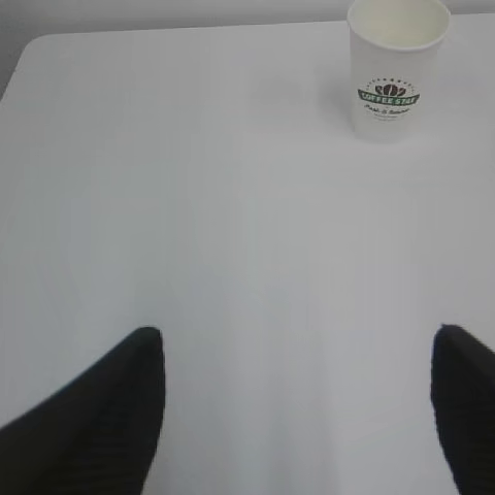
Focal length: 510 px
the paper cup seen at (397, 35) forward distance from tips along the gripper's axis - 405 mm.
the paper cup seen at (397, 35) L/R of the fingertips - Right.
